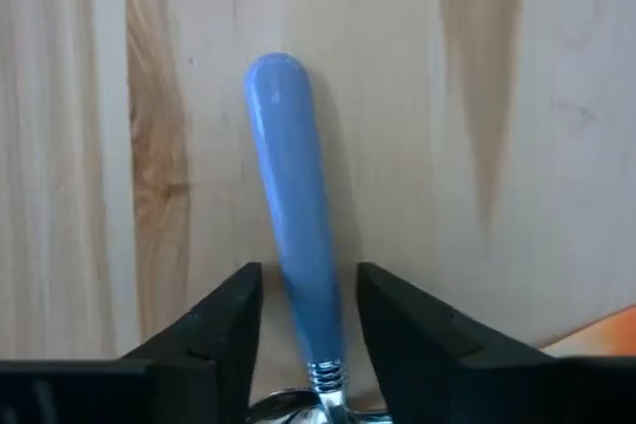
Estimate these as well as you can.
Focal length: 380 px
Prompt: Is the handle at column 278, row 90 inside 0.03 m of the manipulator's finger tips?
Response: No.

